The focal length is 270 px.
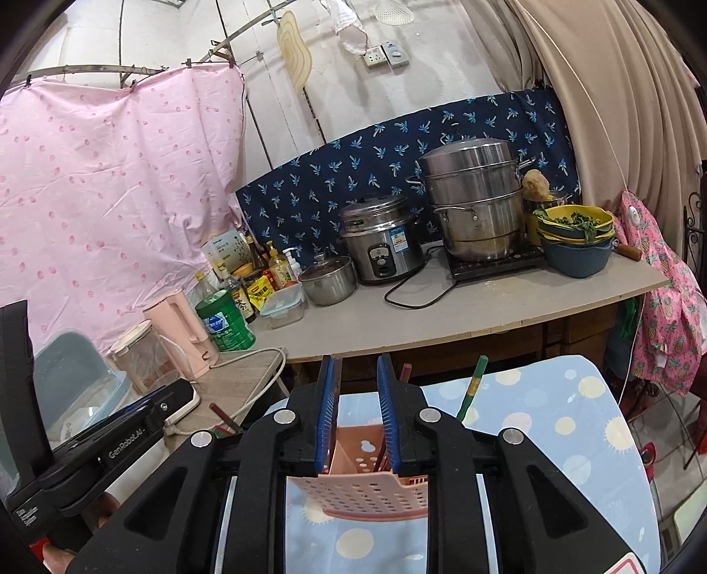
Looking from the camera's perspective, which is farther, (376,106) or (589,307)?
(376,106)

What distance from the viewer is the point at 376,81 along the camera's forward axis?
0.886 metres

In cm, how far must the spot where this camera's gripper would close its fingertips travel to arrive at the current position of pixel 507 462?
8.5

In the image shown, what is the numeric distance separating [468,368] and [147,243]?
1.034 metres

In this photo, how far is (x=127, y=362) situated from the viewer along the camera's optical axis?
18.01 inches

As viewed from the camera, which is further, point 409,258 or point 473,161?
point 409,258

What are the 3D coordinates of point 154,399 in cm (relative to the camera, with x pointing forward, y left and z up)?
(13.2, 12.9, -6.6)

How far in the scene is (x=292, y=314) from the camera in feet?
2.767

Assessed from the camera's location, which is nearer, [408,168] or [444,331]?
[444,331]

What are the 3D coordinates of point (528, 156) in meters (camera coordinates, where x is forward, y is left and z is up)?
(0.771, -0.646, 0.525)

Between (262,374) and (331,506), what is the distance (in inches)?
14.65

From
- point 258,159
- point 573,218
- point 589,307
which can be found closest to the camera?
point 589,307

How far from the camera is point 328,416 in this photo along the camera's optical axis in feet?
0.275

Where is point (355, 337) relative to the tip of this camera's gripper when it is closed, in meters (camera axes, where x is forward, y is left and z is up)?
(0.540, 0.001, -0.062)

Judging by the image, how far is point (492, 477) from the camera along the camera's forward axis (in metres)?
0.060

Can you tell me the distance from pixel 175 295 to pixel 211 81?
99.5cm

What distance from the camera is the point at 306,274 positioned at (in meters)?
0.900

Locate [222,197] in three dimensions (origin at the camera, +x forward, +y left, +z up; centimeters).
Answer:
(102.2, 57.2, 42.9)

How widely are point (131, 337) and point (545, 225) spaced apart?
3.392ft

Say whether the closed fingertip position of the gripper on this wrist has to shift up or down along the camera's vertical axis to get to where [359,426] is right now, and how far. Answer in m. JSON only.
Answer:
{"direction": "down", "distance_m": 0.107}

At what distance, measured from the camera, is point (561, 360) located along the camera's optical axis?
0.392 meters

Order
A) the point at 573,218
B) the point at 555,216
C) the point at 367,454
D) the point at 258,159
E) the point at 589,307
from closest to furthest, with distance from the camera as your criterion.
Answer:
the point at 367,454 < the point at 589,307 < the point at 573,218 < the point at 555,216 < the point at 258,159

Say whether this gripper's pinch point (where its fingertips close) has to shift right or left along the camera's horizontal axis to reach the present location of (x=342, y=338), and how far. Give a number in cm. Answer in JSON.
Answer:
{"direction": "left", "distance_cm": 3.3}

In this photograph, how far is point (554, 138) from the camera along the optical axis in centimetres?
66.5

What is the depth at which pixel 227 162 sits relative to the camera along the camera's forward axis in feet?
3.346

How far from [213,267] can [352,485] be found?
104.3cm

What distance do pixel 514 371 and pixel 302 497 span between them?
16.67 inches
